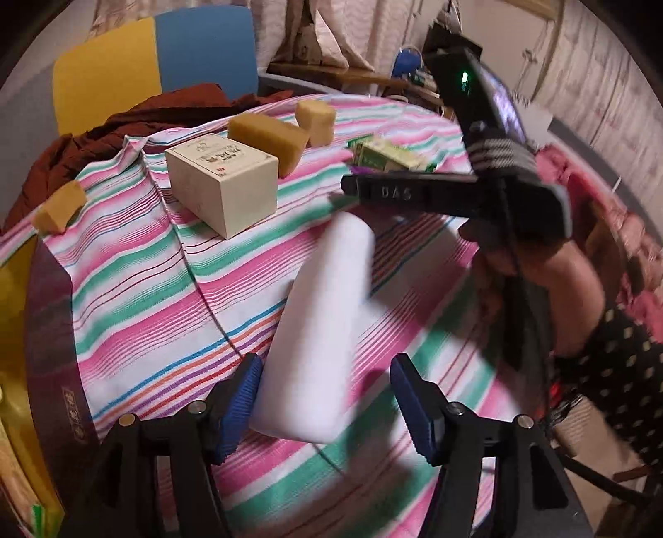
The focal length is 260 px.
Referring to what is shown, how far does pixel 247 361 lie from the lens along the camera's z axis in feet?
0.344

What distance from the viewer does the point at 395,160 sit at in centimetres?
23.6

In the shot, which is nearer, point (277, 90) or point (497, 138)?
point (497, 138)

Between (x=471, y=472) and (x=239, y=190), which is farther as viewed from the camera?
(x=239, y=190)

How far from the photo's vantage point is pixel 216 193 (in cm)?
14.5

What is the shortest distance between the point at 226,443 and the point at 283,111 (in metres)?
0.447

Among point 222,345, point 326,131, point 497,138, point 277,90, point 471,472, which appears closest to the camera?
point 471,472

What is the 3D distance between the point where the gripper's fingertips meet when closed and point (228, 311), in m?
0.060

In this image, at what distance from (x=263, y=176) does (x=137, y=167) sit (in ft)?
0.663

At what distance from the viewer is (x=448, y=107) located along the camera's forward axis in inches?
3.79

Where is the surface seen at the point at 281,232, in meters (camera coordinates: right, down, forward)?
(-0.033, -0.042, 0.184)

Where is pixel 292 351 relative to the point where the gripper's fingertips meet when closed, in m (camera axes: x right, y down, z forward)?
(-0.013, -0.009, -0.027)

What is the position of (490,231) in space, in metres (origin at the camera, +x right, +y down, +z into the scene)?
(0.086, -0.030, 0.111)

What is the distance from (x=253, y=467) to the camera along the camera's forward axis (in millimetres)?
92

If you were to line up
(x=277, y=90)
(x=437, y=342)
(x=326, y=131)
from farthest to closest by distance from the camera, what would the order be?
(x=277, y=90) > (x=326, y=131) > (x=437, y=342)

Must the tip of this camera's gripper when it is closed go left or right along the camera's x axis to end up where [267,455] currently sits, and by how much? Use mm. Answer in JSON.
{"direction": "left", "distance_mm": 27}

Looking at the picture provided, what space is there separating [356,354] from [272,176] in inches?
5.28

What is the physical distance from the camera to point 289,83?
2.054 feet

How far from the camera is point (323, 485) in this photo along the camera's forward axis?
0.301 ft

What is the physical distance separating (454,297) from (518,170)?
107 millimetres

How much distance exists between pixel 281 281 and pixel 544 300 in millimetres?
171

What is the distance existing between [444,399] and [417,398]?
0.035 feet

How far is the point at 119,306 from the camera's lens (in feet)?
0.416

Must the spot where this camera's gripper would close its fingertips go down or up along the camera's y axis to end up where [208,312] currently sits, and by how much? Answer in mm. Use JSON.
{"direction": "up", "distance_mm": 21}

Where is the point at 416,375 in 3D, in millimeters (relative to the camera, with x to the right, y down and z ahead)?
(37, 35, 96)

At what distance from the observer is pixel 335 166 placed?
0.260 meters

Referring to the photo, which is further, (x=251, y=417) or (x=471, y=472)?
(x=251, y=417)
